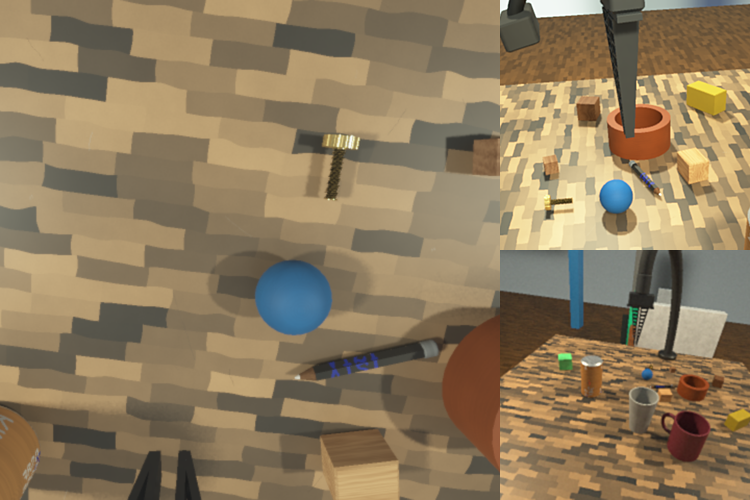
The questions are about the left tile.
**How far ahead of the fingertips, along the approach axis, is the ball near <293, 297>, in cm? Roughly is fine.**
10 centimeters

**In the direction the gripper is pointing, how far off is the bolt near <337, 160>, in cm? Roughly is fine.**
13 centimeters

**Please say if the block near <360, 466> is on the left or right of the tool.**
right

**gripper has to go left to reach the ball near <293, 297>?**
no

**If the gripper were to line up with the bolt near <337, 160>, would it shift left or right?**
right

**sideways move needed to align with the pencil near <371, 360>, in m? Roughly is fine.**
right: 0.12 meters

